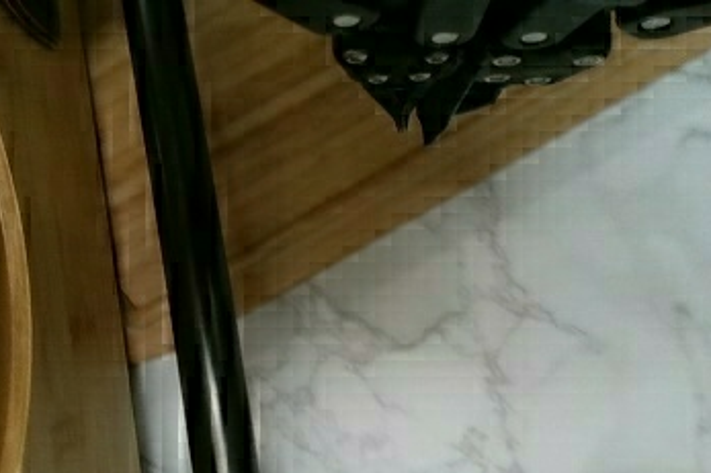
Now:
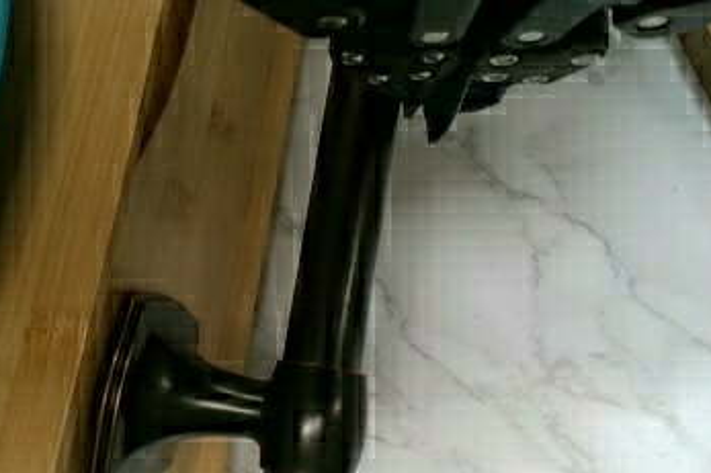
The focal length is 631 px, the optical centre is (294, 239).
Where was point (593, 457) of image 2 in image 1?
out of view
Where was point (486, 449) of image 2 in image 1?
out of view
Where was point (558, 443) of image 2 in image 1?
out of view
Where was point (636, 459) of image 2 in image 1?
out of view
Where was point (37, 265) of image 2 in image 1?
out of view
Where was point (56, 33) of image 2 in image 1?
out of view
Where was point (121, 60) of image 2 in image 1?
out of view
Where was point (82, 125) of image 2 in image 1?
out of view
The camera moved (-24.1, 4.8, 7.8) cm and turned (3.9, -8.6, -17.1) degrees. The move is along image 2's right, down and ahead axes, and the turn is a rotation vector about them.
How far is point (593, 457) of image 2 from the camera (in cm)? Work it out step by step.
Same point in image 1: out of view, so can't triangulate
Estimated depth ≈ 22.6 cm
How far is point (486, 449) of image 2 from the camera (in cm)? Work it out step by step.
Same point in image 1: out of view, so can't triangulate
Estimated depth ≈ 23.2 cm
